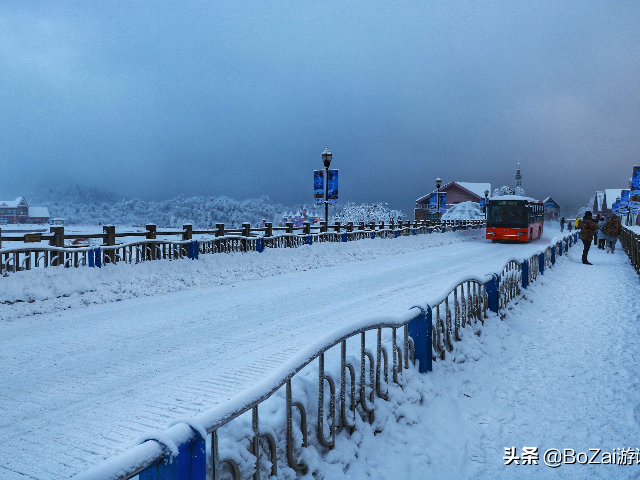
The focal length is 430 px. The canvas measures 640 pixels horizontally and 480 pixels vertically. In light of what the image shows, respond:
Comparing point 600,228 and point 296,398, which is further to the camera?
point 600,228

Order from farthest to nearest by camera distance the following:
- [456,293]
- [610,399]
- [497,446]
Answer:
[456,293] → [610,399] → [497,446]

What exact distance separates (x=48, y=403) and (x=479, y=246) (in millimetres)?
28566

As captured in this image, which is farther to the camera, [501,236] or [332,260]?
[501,236]

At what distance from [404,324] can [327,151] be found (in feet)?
60.1

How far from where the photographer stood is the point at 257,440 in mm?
2739

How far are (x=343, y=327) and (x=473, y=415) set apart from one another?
235cm

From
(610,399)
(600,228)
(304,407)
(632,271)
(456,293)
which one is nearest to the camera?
(304,407)

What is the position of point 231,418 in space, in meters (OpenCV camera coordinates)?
(-0.46, 0.94, 2.27)

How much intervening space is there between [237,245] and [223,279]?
3.14 m

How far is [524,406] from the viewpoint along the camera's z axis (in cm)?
523

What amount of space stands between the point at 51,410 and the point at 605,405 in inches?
241

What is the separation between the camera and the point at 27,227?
56.9 metres

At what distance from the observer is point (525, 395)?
555 centimetres

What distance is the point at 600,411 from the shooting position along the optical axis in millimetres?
5061

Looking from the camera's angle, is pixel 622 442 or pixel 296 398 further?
pixel 622 442

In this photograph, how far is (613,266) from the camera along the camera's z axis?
1760 centimetres

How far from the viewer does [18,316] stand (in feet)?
26.6

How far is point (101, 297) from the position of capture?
9.60 metres

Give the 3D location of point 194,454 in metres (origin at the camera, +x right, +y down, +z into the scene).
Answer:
(-0.58, 1.00, 2.00)

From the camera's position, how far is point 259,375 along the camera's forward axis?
203 inches

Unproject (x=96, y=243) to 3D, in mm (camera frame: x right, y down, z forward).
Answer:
(-6150, 110, 11762)

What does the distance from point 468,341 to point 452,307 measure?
102 cm
